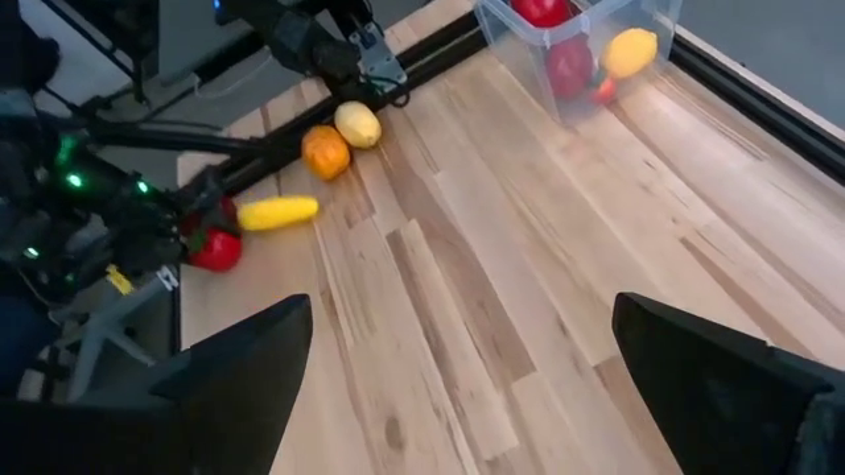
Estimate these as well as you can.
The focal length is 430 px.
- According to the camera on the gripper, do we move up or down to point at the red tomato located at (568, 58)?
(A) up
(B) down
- A
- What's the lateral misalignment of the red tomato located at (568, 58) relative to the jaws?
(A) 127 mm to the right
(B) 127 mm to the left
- A
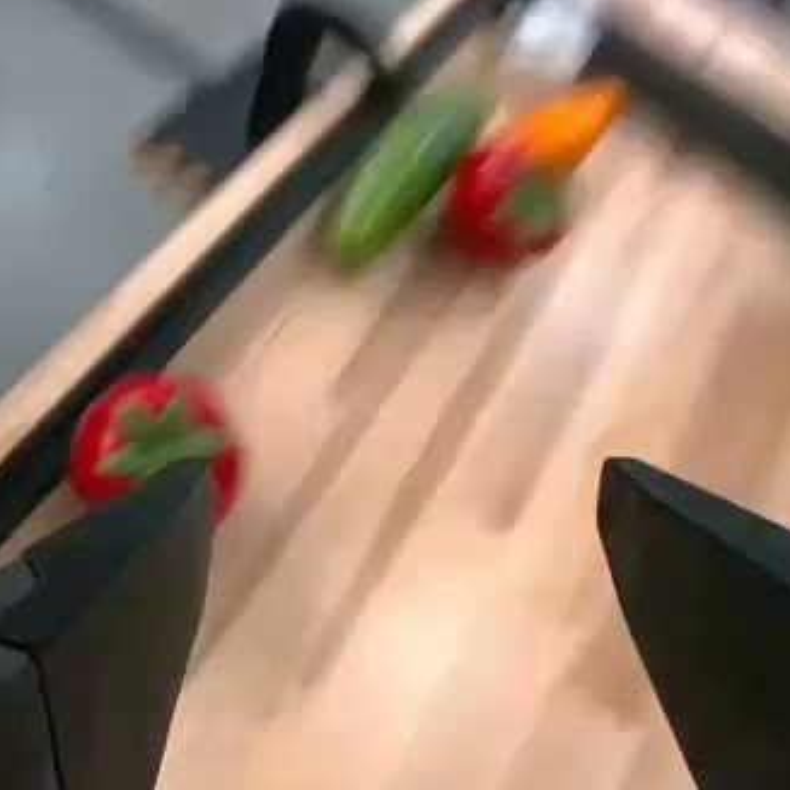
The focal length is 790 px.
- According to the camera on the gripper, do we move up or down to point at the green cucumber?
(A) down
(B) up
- B
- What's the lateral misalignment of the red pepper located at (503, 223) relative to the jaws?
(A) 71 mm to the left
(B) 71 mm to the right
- B
